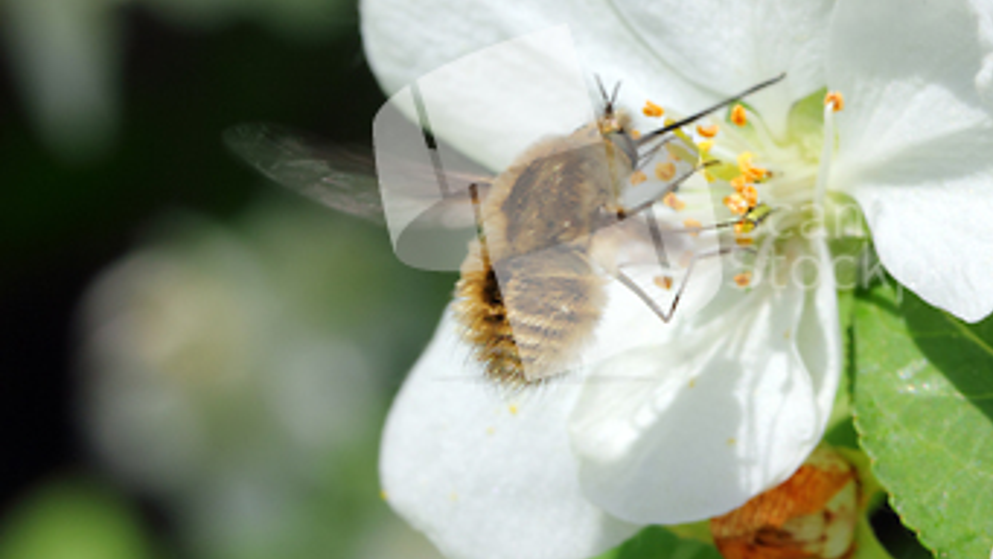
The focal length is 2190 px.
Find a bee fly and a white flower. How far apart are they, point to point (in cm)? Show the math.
Bee fly: at (516, 228), depth ≈ 10.0 cm
White flower: at (688, 24), depth ≈ 10.6 cm
Difference in the image plane ≈ 1.2 cm
Depth difference = 10.6 − 10.0 = 0.6 cm
Straight-line distance = √(difference in the image plane² + depth difference²) = √(1.2² + 0.6²) = 1.3 cm
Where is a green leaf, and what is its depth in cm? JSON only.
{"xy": [982, 429], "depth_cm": 9.9}
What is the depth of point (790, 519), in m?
0.103
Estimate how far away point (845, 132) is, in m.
0.102
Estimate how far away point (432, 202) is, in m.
0.104
